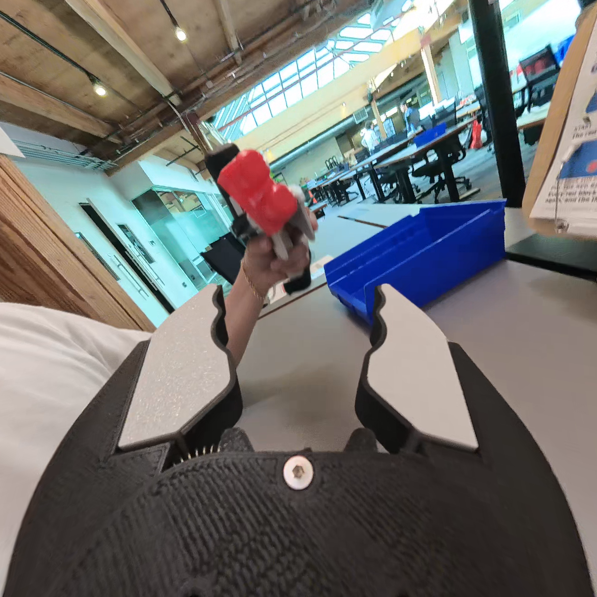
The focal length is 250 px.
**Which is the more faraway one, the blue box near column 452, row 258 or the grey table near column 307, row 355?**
grey table

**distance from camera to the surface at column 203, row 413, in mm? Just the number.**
65

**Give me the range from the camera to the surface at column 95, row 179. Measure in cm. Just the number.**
424.9

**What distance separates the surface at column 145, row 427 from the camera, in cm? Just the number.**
6.2

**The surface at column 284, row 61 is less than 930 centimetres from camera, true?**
yep

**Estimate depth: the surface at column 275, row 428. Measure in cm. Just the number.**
37.7

